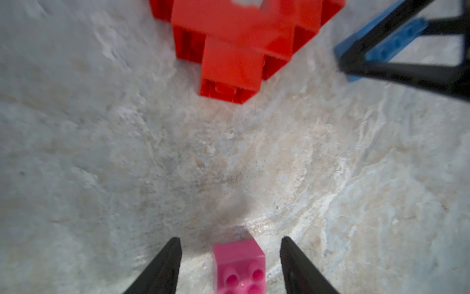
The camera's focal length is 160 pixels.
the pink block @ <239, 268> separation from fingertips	2 centimetres
